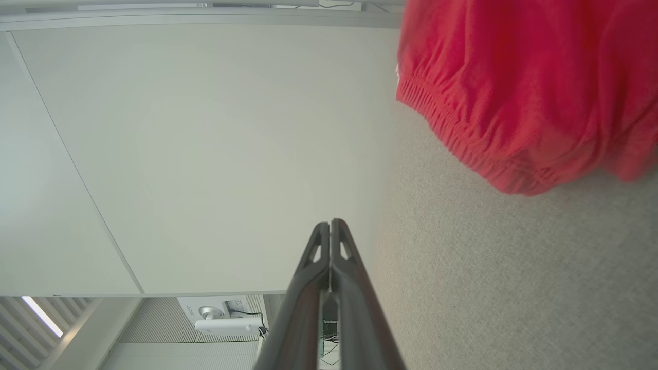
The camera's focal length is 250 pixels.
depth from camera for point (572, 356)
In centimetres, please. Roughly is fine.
13 centimetres or so.
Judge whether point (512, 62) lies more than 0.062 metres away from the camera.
Yes
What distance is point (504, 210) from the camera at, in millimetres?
It's 171 millimetres away.
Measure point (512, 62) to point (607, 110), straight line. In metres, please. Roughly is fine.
I get 0.04 metres.
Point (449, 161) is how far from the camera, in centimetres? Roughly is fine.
Roughly 24 centimetres.
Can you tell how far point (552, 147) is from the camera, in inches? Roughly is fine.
Maybe 4 inches.
